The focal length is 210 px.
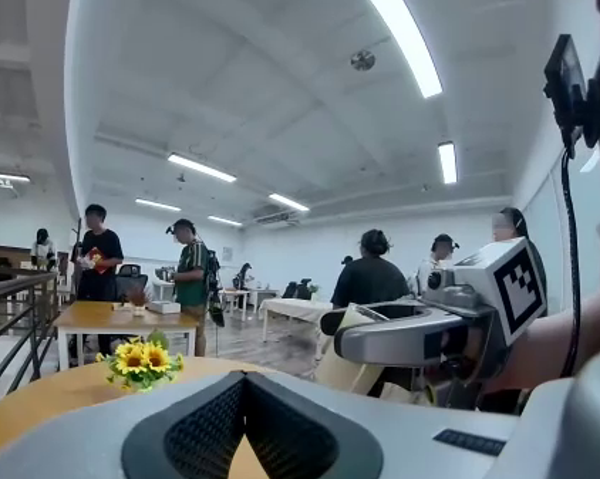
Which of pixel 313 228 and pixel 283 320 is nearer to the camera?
pixel 283 320

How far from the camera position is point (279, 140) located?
388.9 cm

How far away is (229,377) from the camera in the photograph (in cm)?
8.4

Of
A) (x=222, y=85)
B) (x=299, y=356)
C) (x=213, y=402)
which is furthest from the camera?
(x=299, y=356)

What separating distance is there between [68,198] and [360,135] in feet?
16.230

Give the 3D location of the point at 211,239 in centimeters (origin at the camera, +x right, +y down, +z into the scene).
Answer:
(-265.0, -4.2, 610.9)

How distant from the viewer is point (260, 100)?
115.81 inches

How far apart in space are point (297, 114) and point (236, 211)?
4.047 metres

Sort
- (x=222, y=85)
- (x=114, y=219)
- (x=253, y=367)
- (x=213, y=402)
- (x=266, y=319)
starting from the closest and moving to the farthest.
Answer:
(x=213, y=402), (x=253, y=367), (x=222, y=85), (x=266, y=319), (x=114, y=219)

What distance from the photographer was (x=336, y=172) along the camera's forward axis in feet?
16.788

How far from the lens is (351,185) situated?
5628 millimetres

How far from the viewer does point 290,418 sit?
0.064 metres

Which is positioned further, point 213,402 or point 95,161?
point 95,161

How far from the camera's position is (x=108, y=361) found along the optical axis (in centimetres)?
35.3

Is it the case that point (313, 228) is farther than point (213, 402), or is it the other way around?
point (313, 228)

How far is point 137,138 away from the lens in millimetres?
3038

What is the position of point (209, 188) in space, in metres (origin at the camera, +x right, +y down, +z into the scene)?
(-2.312, -1.411, 5.305)

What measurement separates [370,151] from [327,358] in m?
4.778

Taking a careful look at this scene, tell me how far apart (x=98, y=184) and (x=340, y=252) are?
649.8 centimetres

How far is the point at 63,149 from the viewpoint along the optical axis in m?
1.139

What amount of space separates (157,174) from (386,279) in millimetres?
4993

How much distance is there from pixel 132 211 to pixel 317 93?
5.421 meters

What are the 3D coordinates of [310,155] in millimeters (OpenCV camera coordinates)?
(257, -1720, 4432)
